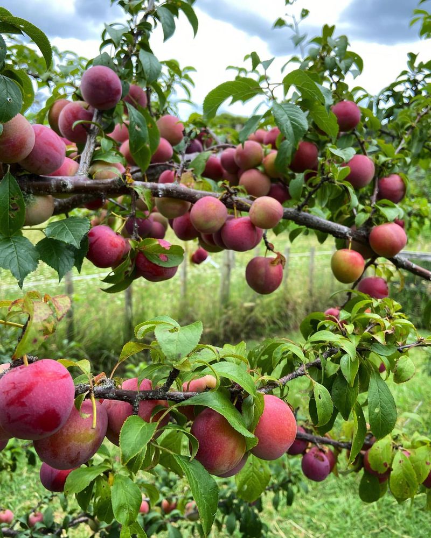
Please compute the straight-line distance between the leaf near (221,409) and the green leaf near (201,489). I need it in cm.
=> 4.8 cm
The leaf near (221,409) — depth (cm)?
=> 32.5 cm
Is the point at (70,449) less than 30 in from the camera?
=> Yes
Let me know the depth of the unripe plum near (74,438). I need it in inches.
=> 13.2 in
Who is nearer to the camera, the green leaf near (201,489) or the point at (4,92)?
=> The green leaf near (201,489)
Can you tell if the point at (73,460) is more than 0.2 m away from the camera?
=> Yes
